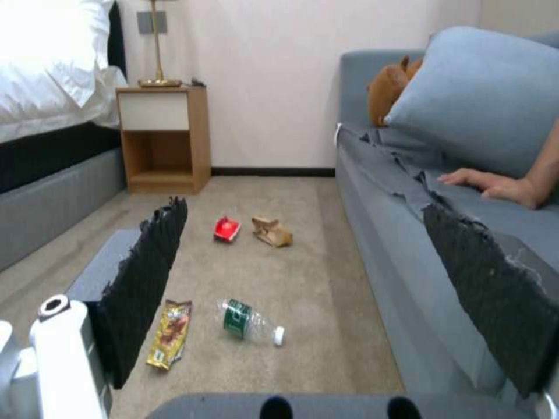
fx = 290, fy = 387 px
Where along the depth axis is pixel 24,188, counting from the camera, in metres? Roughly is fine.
1.05 m
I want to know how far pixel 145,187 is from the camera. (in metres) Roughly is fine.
1.60 m
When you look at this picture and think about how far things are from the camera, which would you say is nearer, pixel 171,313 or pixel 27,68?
Pixel 171,313
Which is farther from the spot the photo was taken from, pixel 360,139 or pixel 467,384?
Pixel 360,139
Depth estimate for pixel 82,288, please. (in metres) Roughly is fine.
0.07 m
